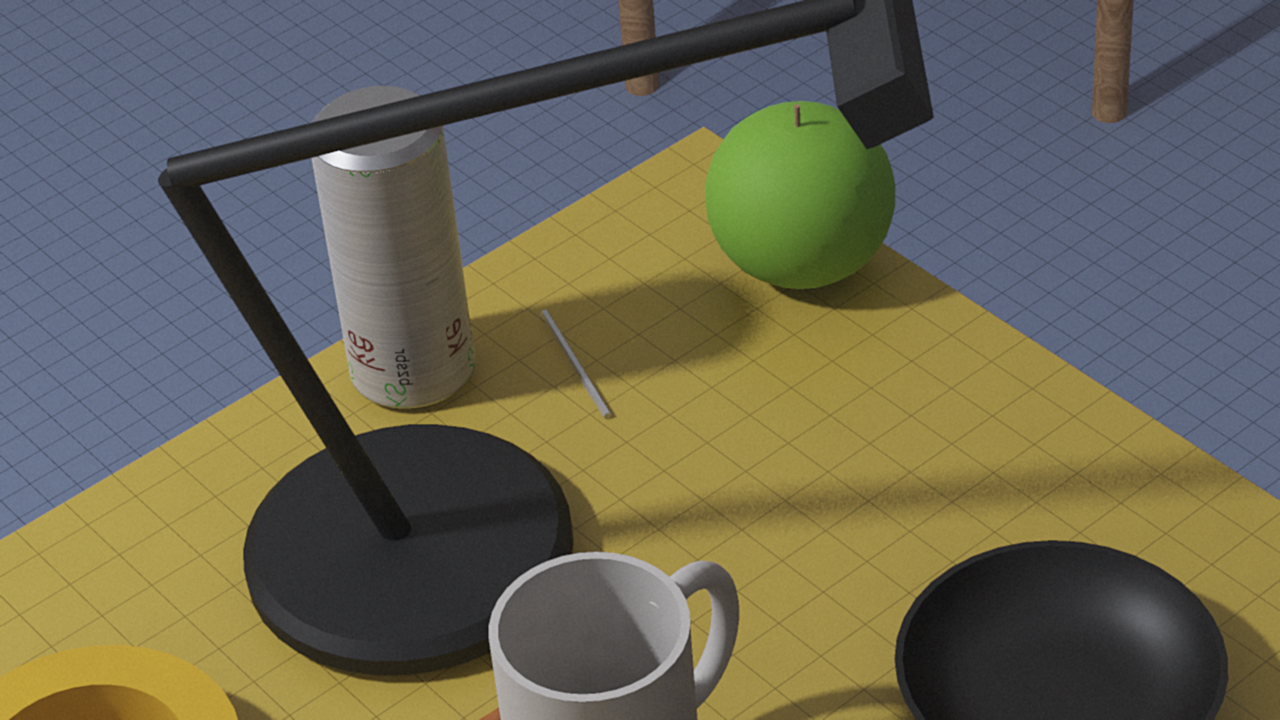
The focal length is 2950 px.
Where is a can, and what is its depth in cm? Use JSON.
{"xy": [396, 260], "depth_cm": 117.0}
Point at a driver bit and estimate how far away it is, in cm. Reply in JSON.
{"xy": [576, 364], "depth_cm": 123.8}
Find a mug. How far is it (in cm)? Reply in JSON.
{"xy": [609, 640], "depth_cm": 104.8}
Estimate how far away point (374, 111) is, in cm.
101.4
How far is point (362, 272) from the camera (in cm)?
117.6
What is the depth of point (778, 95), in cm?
240.3
